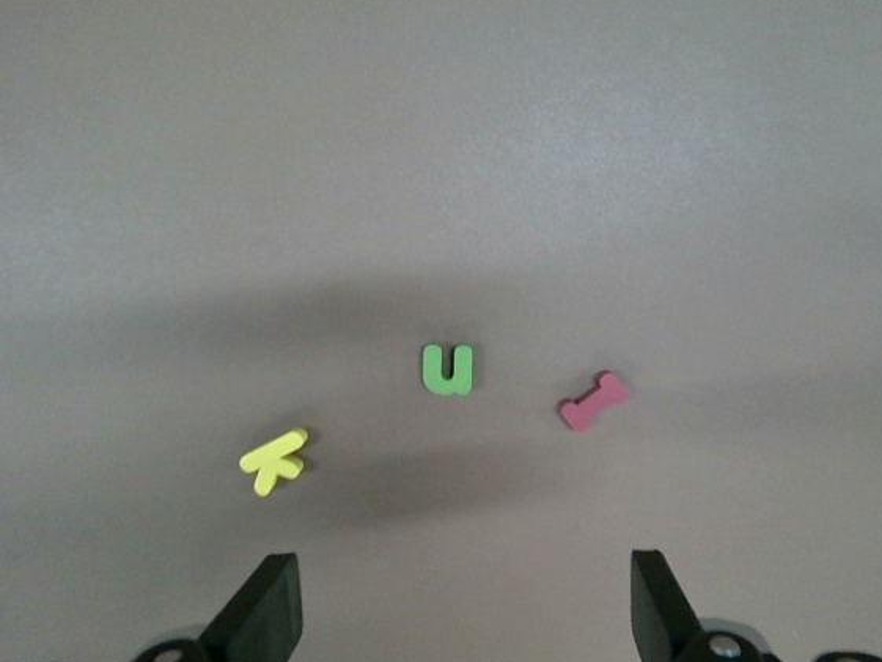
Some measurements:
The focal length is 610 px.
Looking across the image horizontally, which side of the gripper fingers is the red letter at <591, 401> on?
right

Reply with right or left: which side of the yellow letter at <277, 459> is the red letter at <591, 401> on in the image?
right

